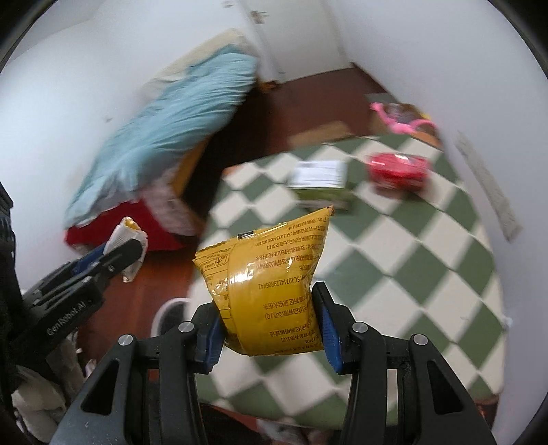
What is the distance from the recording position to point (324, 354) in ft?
0.833

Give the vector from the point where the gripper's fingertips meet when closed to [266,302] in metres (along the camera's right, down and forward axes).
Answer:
(-0.004, -0.006, -0.042)

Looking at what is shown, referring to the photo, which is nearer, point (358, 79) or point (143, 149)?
point (143, 149)

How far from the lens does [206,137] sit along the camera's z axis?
2.860ft

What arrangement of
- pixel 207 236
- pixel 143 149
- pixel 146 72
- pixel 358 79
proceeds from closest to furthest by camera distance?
pixel 207 236 → pixel 143 149 → pixel 358 79 → pixel 146 72

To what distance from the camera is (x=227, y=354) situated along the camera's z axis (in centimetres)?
30.2

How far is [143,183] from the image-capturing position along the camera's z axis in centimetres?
63.5

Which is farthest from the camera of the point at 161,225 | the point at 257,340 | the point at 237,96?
the point at 237,96

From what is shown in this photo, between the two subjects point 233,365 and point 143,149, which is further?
point 143,149

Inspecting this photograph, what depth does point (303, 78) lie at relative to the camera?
1959 millimetres

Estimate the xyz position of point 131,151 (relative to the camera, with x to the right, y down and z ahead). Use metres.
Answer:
(-0.551, -0.313, 0.639)

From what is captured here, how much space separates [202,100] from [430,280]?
1.223 metres

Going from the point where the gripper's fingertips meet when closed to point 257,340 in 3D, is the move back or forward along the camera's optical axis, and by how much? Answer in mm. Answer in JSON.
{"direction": "back", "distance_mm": 41}

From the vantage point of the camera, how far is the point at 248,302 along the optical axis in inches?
3.50

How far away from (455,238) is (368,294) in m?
0.180

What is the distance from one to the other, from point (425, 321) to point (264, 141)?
4.724 feet

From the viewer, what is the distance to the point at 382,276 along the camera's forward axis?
0.280 m

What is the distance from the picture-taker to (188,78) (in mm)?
1672

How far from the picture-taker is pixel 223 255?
0.105 m

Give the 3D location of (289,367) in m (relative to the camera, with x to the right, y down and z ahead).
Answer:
(0.023, 0.196, 0.261)

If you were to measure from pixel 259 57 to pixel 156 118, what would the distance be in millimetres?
1448

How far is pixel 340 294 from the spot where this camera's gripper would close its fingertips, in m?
0.197

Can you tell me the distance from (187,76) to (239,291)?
2.550 metres

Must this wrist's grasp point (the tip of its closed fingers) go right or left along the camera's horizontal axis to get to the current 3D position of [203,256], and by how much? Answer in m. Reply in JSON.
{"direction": "left", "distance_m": 0.039}

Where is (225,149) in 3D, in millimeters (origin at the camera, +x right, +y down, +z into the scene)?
(-378, -650, 1550)

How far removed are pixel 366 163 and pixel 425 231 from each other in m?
0.193

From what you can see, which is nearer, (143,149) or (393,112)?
(143,149)
